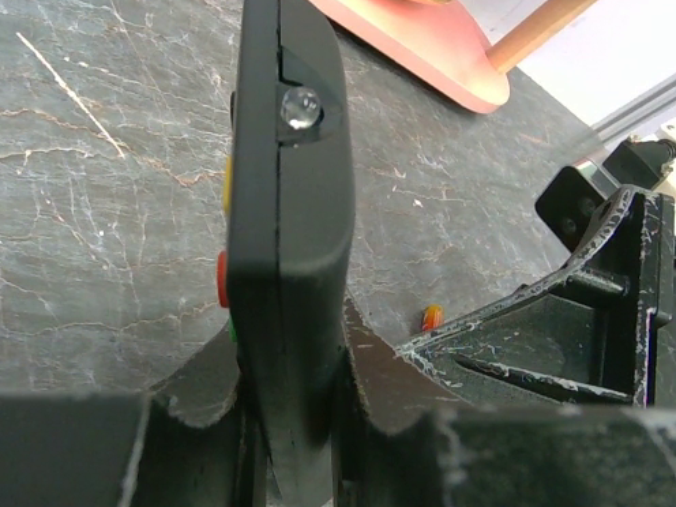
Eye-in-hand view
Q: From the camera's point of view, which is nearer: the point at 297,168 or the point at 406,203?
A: The point at 297,168
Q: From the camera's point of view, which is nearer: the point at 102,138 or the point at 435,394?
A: The point at 435,394
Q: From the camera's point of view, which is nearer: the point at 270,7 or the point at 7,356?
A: The point at 270,7
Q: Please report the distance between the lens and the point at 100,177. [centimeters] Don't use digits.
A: Twenty-one centimetres
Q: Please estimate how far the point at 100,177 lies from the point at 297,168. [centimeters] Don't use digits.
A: Eighteen centimetres
